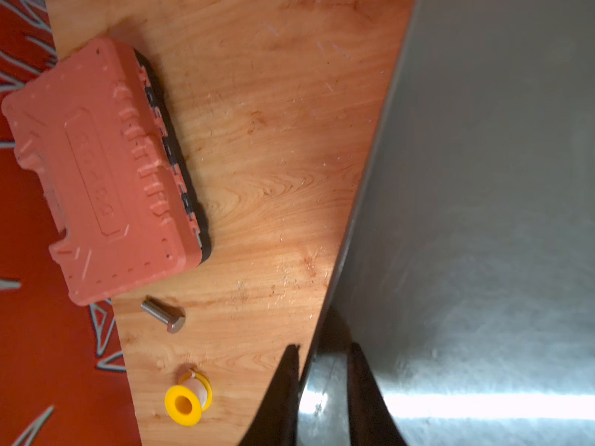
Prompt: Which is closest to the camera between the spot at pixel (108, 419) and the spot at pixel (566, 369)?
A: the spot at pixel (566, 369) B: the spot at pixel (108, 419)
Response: A

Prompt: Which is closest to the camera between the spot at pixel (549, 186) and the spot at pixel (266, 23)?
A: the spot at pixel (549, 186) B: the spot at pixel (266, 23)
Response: A

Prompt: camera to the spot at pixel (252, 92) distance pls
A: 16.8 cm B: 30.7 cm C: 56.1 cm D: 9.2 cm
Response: B

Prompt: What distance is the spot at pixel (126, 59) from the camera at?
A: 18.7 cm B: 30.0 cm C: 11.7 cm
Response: B

